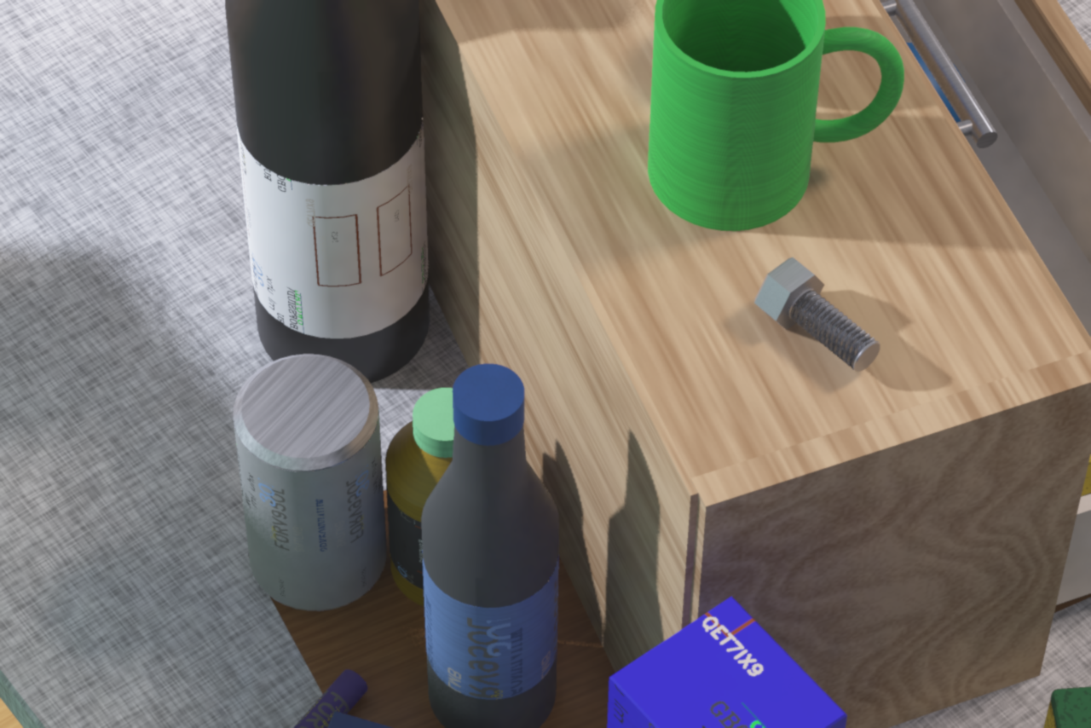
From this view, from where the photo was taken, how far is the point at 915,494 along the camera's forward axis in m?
1.396

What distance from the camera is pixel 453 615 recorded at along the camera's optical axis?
1.463 m

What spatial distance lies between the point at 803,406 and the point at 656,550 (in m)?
0.099

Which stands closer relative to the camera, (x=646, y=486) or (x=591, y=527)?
(x=646, y=486)

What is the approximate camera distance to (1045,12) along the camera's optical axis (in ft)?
5.520

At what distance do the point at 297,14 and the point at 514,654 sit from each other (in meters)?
0.300

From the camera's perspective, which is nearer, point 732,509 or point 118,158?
point 732,509

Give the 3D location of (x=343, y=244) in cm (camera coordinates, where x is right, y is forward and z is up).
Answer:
(-9.6, 157.9, 5.7)

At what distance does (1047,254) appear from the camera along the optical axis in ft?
5.576

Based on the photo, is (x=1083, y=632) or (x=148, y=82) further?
(x=148, y=82)

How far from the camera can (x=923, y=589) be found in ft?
4.792

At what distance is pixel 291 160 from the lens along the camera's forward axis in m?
1.535

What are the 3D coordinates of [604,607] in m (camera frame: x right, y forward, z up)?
(0.028, 1.547, -0.113)

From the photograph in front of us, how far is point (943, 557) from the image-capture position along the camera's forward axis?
4.743 feet

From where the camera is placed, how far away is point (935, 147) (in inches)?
57.49

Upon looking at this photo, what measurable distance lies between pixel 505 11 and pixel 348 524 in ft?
0.807

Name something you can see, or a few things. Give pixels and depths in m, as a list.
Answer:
- can (311, 481): 1.497 m
- bolt (815, 314): 1.380 m

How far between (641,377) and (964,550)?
17.4cm
